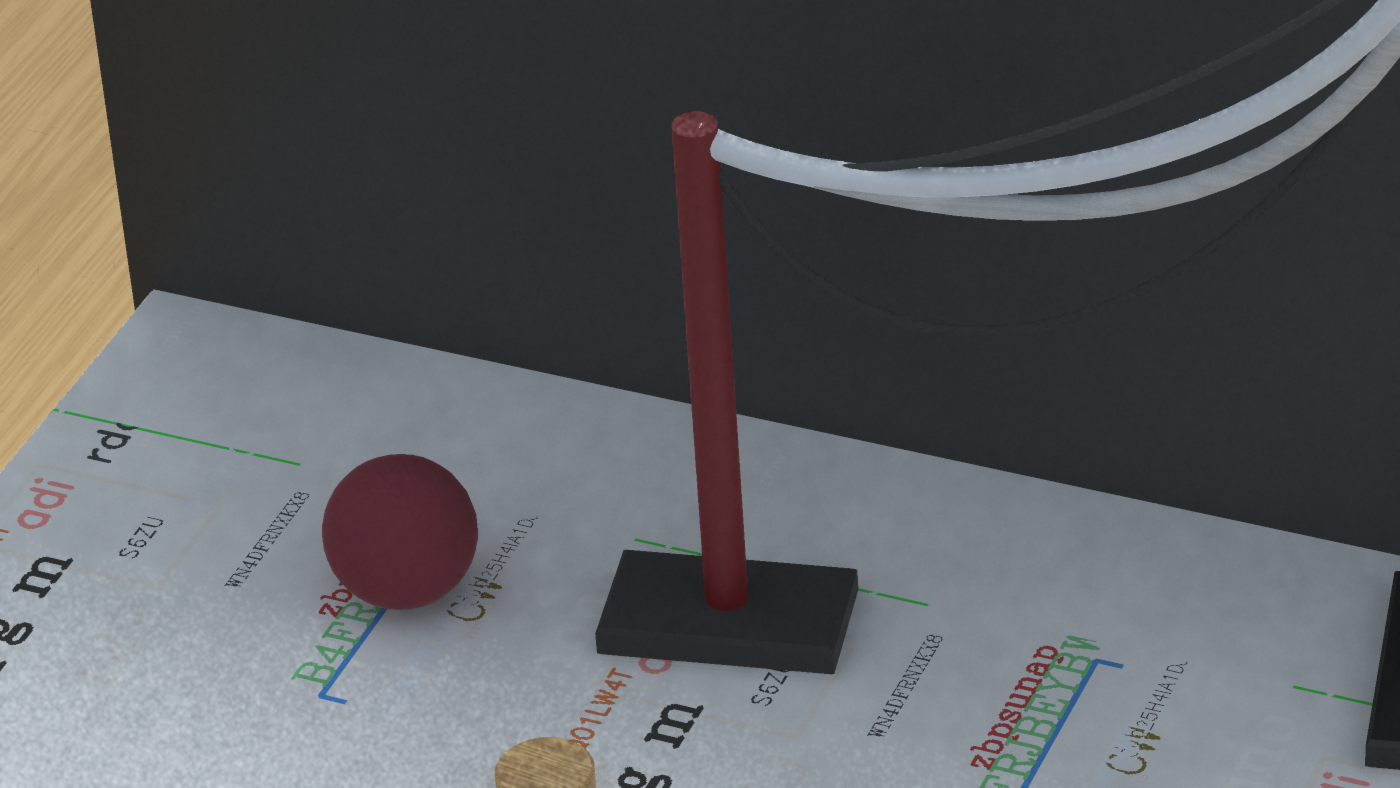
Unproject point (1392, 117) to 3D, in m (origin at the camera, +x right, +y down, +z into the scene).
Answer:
(0.280, -0.112, 2.268)

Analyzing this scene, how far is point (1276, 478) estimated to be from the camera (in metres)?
2.403

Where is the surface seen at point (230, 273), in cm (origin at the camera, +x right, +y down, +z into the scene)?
(-21.6, -5.6, 258.3)

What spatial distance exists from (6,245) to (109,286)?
10.0cm

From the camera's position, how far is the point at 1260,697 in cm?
233.1

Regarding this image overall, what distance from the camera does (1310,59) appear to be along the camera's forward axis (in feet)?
7.440

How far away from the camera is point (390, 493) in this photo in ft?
7.773

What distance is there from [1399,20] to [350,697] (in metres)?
0.545

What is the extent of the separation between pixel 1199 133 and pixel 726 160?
0.191 meters

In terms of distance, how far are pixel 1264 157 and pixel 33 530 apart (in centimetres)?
60.6

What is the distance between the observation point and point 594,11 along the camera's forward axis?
2.404 m

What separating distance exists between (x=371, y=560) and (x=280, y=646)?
0.060m

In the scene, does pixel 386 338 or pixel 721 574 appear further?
pixel 386 338

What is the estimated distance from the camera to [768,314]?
246.5 centimetres

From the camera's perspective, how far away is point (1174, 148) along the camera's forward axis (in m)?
2.187

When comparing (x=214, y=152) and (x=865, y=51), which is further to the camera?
(x=214, y=152)

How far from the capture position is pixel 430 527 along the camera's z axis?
2368 mm

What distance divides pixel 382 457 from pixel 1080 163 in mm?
361

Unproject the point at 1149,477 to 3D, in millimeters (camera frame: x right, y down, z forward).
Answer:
(195, 36, 2431)

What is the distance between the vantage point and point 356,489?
93.54 inches

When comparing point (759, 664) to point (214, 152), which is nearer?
point (759, 664)
